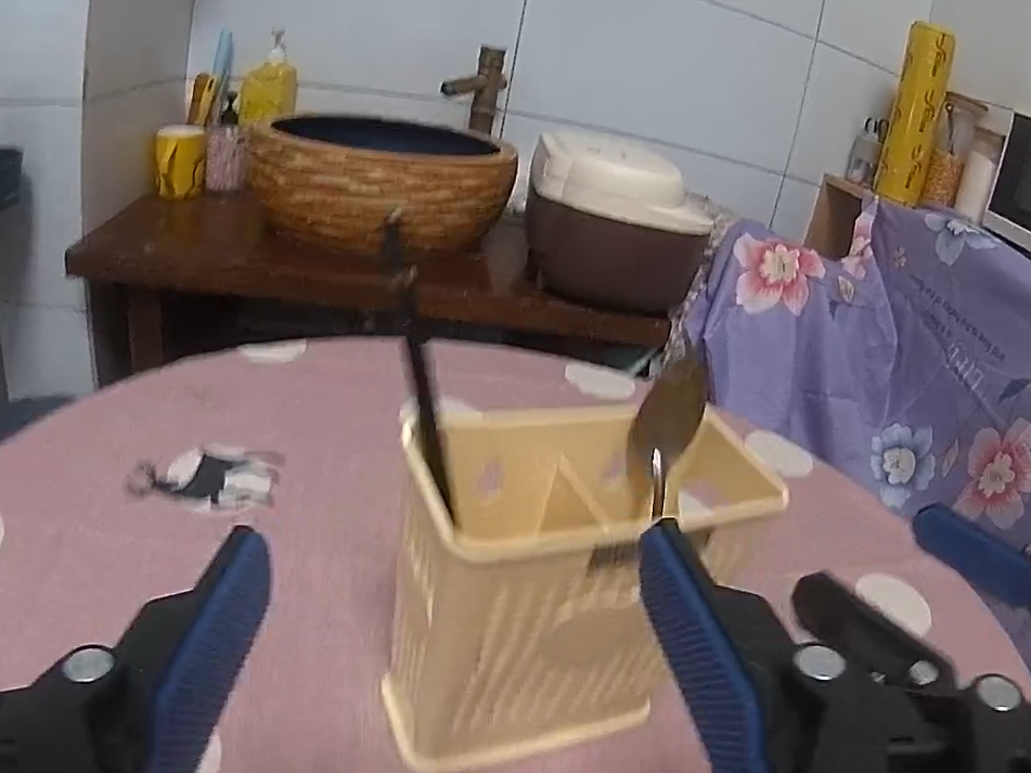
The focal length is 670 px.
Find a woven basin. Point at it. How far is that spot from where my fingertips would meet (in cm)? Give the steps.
Where the fingertips would meet: pixel (454, 533), depth ≈ 13.1 cm
Woven basin: pixel (323, 177), depth ≈ 76.3 cm
Ahead = object depth - fingertip depth = 76.3 - 13.1 = 63.2 cm
Right of the fingertips ≈ -15.7 cm
Down from the fingertips ≈ -25.2 cm
Distance = sqrt(ahead^2 + right^2 + down^2) = sqrt(63.2^2 + (-15.7)^2 + (-25.2)^2) = 69.8 cm
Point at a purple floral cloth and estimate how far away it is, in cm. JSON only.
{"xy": [931, 362], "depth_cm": 85.1}
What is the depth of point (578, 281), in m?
0.793
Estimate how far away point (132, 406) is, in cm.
47.3
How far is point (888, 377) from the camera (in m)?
0.892
